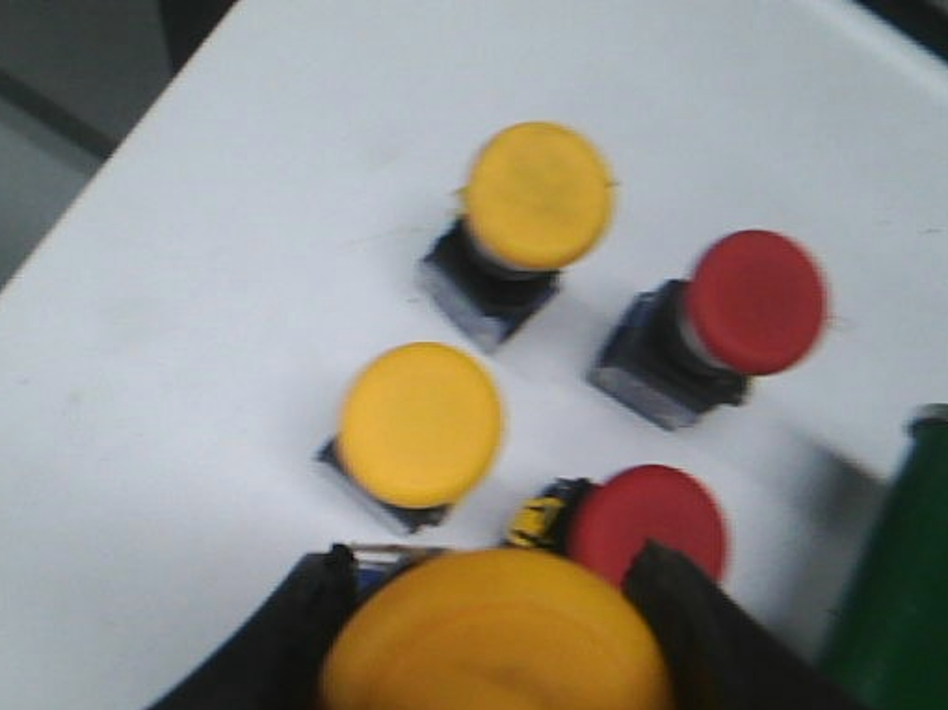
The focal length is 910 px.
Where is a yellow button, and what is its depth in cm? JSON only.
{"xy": [541, 186], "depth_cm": 22.3}
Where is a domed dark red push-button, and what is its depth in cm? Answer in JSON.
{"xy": [755, 292], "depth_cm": 23.0}
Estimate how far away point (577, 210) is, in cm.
22.3
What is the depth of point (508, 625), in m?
0.096
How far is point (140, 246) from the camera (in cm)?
27.5
